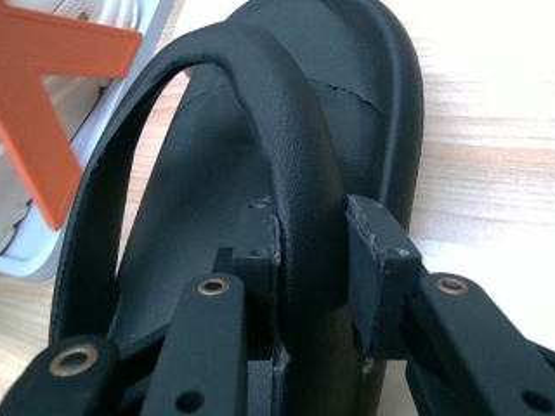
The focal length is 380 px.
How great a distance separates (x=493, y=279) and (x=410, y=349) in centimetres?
9.2

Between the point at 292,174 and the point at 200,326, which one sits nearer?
the point at 200,326

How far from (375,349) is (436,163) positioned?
11.6 cm

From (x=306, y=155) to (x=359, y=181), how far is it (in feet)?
0.137

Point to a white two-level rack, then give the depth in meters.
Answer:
[35, 250], 0.221 meters

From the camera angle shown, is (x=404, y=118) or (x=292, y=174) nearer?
(x=292, y=174)

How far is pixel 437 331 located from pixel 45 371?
2.43 inches

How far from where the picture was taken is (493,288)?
0.475ft

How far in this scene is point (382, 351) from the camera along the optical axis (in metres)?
0.079

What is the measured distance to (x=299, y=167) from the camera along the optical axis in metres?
0.092

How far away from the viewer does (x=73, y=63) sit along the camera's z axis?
215mm

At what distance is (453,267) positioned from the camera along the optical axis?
152mm

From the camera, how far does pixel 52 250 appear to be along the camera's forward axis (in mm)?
215

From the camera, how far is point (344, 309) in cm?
9.2

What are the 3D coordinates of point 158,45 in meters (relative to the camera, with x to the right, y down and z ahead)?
(-0.085, -0.116, 0.268)

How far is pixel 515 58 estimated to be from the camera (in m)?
0.175

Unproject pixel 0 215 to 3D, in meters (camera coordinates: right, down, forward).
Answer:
(-0.162, 0.005, 0.220)
